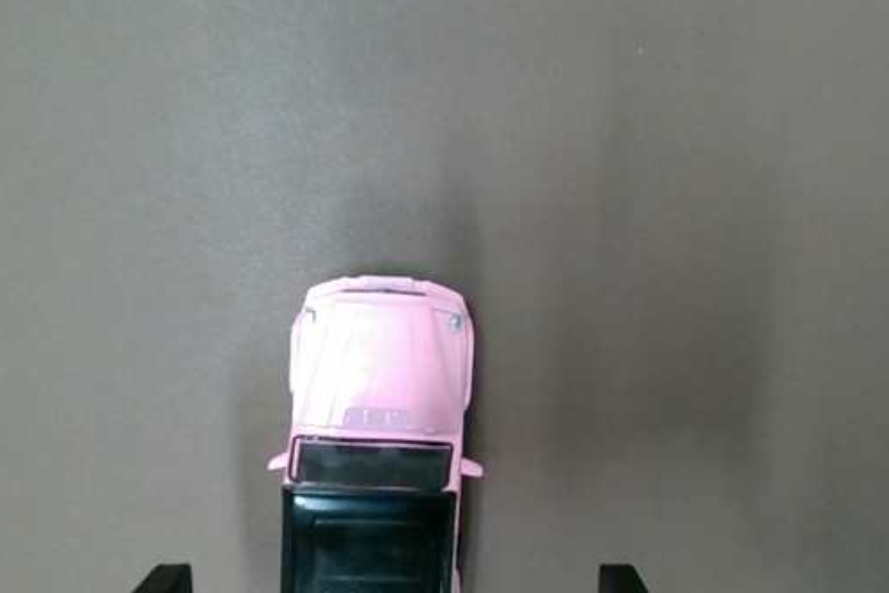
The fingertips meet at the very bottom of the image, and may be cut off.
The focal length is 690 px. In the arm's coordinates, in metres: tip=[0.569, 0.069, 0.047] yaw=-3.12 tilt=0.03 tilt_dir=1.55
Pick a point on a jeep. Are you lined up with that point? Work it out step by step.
Jeep: pixel (377, 498)
Going straight down, the gripper lands at: (397, 575)
Error right in the picture: about -0.005 m
Error up in the picture: about 0.019 m
Picture right, in the arm's axes = (cos(yaw), sin(yaw)) = (cos(-3.12), sin(-3.12)) = (-1.000, -0.022)
Picture up, in the arm's axes = (-sin(yaw), cos(yaw)) = (0.022, -1.000)
Move = error right * picture right + error up * picture up = -0.005 * (-1.000, -0.022) + 0.019 * (0.022, -1.000) = (0.005, -0.019) m
Goal = tip + move = (0.569, 0.069) + (0.005, -0.019) = (0.574, 0.050) m
Distance to move = sqrt(0.005^2 + (-0.019)^2) = 0.01965 m
Lined up (within 0.02 m)? 0.01965 < 0.02, so yes
